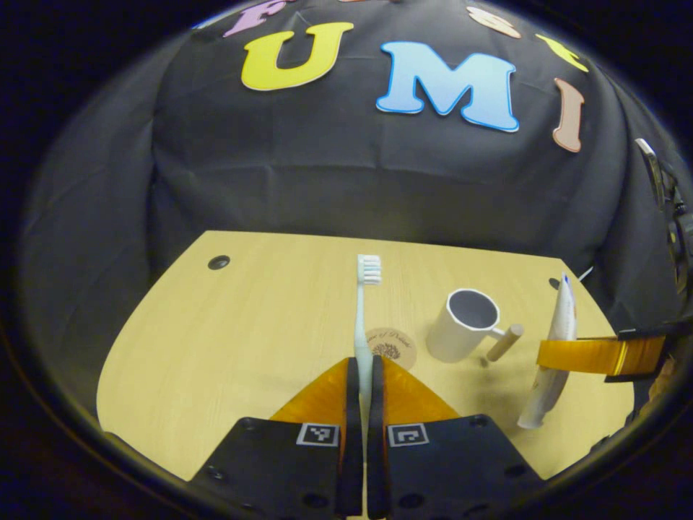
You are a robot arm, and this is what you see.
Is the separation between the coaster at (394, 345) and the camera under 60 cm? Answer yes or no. Yes
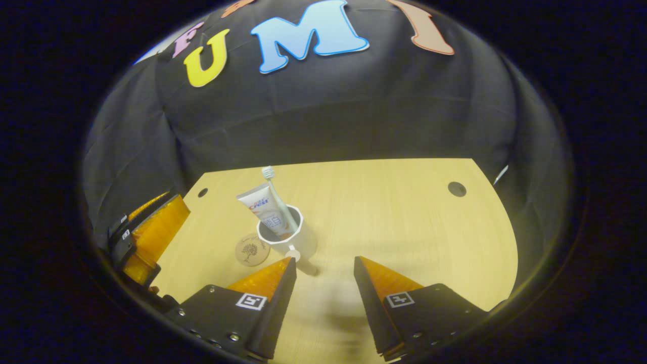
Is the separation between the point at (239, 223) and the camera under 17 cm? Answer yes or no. No
